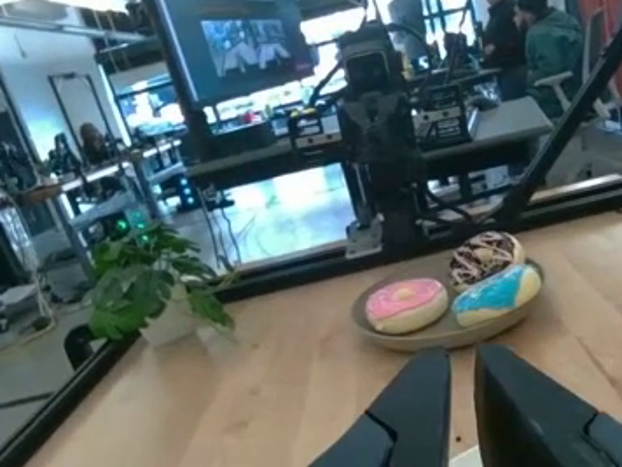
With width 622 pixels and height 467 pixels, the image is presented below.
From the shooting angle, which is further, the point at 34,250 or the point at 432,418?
the point at 34,250

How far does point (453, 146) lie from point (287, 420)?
0.70m

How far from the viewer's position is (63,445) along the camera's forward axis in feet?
1.80

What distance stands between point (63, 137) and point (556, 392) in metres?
4.61

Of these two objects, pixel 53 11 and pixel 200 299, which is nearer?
pixel 200 299

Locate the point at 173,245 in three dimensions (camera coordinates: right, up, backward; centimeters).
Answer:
(-15.8, -1.6, -70.6)

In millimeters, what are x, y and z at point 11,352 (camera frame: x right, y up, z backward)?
(-1609, -655, -3338)

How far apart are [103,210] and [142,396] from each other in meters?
3.64

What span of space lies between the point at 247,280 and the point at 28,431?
30.6 cm

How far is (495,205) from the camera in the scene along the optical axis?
73.4 centimetres

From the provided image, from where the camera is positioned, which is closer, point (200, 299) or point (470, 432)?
point (470, 432)

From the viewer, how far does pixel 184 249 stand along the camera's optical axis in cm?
70.7

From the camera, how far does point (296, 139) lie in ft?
3.78

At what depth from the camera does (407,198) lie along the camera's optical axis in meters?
0.74

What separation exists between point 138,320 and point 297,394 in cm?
23.8

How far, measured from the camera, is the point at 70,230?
3.85 meters

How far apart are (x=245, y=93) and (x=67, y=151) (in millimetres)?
3385

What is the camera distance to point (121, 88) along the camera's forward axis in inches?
180.63

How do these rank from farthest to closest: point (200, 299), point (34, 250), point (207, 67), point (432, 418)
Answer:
point (34, 250), point (207, 67), point (200, 299), point (432, 418)

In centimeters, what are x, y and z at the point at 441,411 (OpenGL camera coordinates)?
(1.7, -2.4, -7.3)

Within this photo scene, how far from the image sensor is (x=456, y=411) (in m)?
0.40

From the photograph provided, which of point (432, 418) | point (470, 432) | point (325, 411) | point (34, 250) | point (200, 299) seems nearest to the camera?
point (432, 418)

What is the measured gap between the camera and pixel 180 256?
695 mm
